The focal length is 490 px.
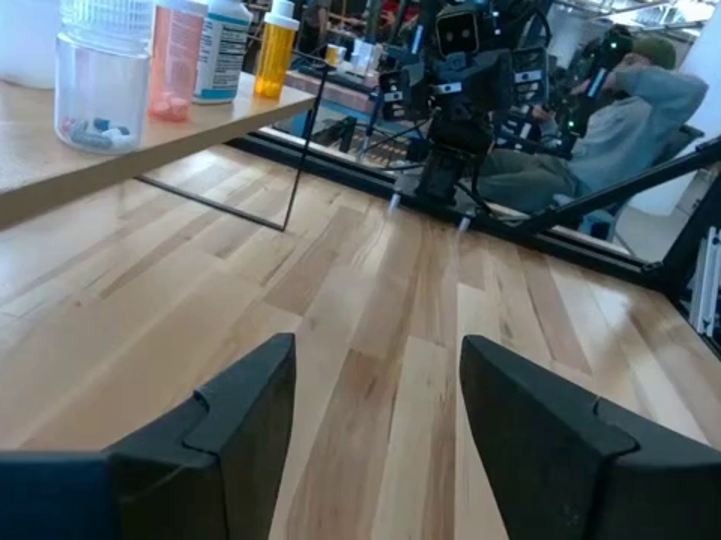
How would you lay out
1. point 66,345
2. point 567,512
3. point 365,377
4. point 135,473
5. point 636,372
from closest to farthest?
point 135,473, point 567,512, point 66,345, point 365,377, point 636,372

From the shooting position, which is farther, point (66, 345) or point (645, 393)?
point (645, 393)

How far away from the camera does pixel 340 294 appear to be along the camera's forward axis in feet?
1.506

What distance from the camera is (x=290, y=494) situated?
0.844 ft

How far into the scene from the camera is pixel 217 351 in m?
0.338

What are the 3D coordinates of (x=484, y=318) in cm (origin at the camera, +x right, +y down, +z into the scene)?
(12.6, 5.0, 50.0)

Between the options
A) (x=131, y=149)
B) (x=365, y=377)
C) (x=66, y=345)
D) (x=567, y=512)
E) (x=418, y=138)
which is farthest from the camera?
(x=418, y=138)

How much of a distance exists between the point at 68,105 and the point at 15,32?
0.090 meters

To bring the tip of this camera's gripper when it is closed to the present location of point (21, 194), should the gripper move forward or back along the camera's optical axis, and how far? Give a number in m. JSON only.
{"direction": "forward", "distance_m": 0.045}

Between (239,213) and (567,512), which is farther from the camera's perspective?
(239,213)

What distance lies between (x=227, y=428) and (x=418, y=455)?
272mm

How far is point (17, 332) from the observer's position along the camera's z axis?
0.971 ft

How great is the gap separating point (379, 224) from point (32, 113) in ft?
1.540

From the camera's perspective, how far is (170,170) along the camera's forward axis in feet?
1.971

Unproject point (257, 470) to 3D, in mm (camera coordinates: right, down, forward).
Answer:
(-15, 30, 71)

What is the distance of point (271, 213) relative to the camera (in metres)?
0.576

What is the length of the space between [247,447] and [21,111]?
0.222 m

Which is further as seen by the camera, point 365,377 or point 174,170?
point 174,170

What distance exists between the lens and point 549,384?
0.081 m

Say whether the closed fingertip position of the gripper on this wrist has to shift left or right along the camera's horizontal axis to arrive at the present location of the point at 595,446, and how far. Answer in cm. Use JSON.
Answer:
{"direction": "right", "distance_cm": 2.4}

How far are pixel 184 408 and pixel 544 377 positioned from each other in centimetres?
5.9

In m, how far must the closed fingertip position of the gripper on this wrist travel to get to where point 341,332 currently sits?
0.297

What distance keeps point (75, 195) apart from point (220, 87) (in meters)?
0.174

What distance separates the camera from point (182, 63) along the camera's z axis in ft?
0.836

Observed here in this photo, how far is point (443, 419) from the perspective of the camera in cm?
34.7

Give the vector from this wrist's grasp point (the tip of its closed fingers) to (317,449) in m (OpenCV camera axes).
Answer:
(-0.032, 0.088, 0.180)

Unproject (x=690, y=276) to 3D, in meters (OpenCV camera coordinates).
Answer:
(0.479, 0.010, 0.720)
